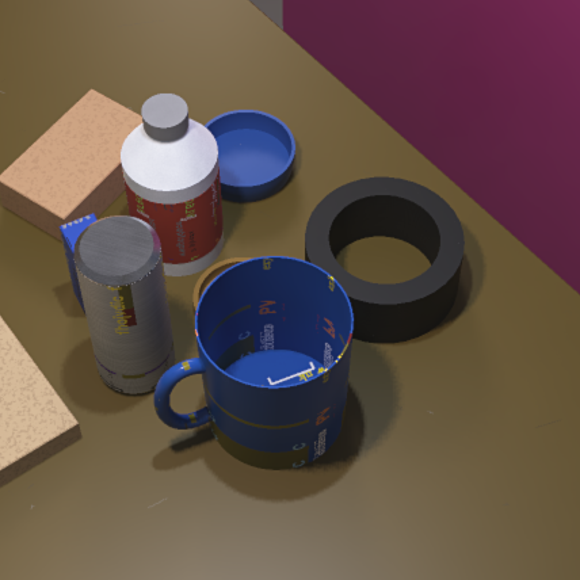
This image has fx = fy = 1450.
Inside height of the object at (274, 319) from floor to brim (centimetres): 10.3 cm
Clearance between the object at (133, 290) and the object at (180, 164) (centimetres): 4.9 cm
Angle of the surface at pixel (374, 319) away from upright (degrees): 0°
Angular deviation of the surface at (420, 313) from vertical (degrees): 0°
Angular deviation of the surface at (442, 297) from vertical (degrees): 0°
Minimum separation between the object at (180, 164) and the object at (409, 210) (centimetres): 6.2 cm
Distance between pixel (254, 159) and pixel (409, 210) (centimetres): 13.7 cm
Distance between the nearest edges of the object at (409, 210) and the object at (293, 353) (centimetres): 2.7 cm
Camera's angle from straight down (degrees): 35°
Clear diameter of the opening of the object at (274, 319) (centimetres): 9.4 cm
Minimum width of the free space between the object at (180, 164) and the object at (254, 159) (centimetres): 1.2 cm
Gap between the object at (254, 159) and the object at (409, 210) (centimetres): 5.1 cm
